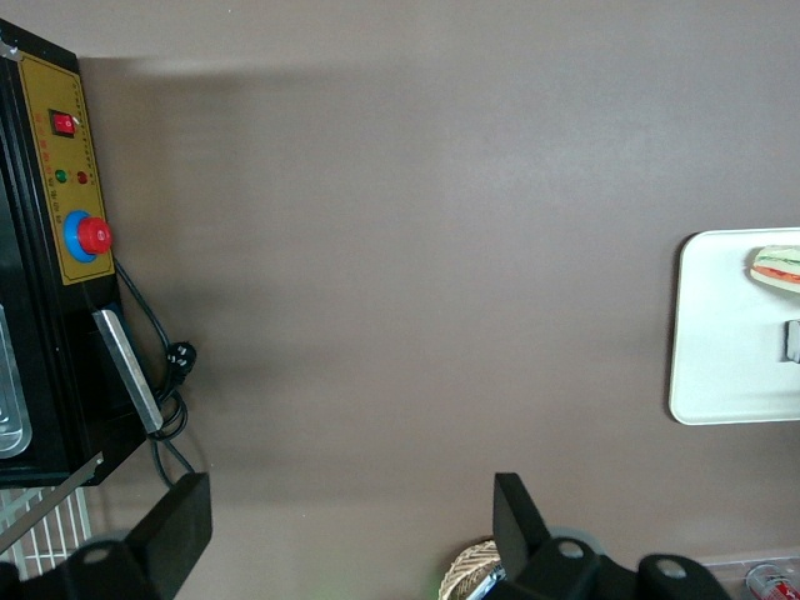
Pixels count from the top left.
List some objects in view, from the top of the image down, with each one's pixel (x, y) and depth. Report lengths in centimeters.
- black power cord: [180, 358], 57.8 cm
- white rectangular tray: [730, 364], 61.5 cm
- black toaster oven: [65, 401], 46.2 cm
- white wire rack: [66, 526], 64.0 cm
- wicker basket: [478, 568], 63.7 cm

